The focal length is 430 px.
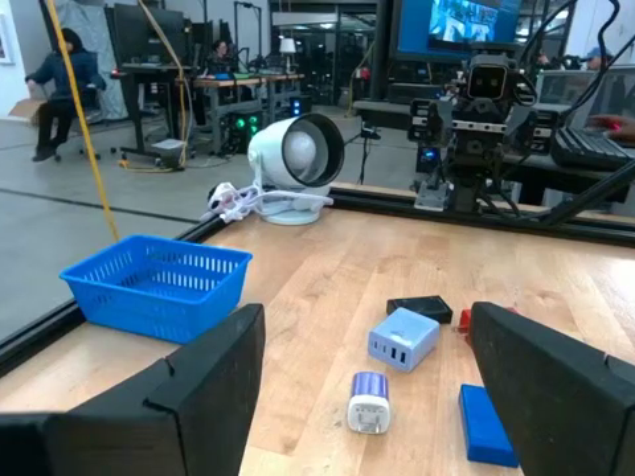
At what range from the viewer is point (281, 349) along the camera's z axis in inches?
15.95

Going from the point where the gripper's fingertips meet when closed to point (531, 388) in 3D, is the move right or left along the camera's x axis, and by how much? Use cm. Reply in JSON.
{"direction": "right", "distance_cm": 2.8}

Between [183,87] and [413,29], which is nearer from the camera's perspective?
[413,29]

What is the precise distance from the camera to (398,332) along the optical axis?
38.9cm

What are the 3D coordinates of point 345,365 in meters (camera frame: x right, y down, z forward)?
(0.026, 0.115, 0.385)

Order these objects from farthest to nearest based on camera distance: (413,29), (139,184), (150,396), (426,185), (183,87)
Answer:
1. (183,87)
2. (139,184)
3. (413,29)
4. (426,185)
5. (150,396)

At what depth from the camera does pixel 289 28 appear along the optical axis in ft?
13.84

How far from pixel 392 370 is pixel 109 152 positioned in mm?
4539

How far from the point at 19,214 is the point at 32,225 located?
275 millimetres

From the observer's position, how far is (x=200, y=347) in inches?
3.15

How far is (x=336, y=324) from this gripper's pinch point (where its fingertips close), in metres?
0.34

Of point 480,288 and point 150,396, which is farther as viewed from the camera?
point 480,288

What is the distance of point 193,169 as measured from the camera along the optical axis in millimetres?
4052

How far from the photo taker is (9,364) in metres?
0.36

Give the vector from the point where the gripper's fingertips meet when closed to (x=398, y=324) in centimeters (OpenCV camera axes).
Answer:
(6.4, 6.1, 29.1)

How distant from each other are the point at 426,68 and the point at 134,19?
11.343 feet

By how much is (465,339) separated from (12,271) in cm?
252.8

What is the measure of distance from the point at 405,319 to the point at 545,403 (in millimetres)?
339

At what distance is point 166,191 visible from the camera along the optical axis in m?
3.44

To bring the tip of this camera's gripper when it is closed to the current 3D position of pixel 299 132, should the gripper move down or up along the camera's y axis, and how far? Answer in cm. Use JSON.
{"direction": "up", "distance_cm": 17.8}

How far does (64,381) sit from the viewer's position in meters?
0.35

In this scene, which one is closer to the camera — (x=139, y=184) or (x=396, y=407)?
(x=396, y=407)

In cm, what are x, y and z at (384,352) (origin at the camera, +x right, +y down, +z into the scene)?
(6.1, 10.3, 38.5)

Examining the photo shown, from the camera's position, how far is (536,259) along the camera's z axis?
0.61 metres

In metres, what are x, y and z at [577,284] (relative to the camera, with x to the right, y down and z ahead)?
(0.337, 0.061, 0.543)

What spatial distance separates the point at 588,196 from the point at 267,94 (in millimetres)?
4163

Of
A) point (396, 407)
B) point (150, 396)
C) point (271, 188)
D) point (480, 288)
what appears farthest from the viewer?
point (271, 188)
